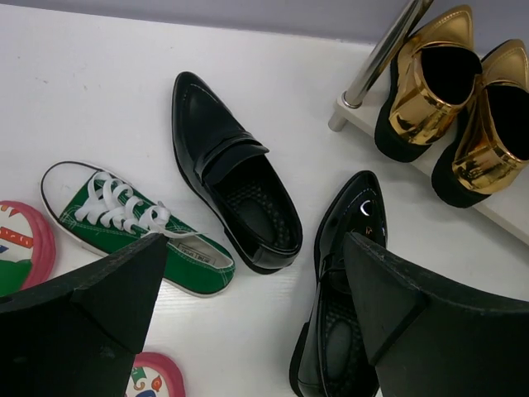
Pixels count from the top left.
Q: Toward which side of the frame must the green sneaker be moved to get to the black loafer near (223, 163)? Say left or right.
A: right
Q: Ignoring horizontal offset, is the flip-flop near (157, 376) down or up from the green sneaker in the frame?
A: down
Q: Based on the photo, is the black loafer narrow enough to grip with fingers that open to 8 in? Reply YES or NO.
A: YES
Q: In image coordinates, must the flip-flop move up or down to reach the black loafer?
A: up
